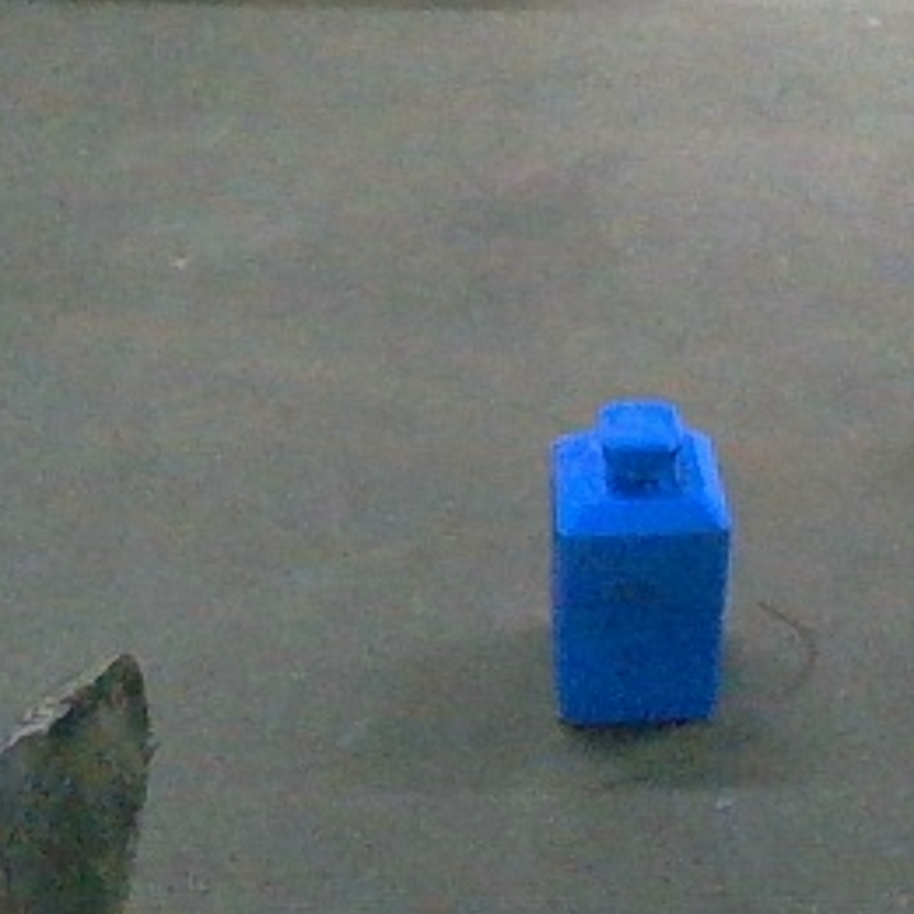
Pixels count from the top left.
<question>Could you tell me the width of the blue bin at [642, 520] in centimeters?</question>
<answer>For the blue bin at [642, 520], the width is 4.6 cm.</answer>
